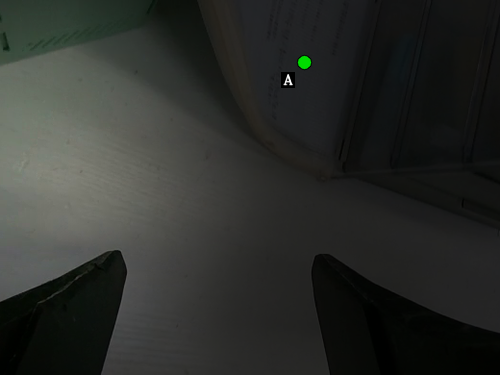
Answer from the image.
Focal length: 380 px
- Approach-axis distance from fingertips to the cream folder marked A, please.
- 19.7 cm.
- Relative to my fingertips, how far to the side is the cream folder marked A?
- 6.1 cm right.
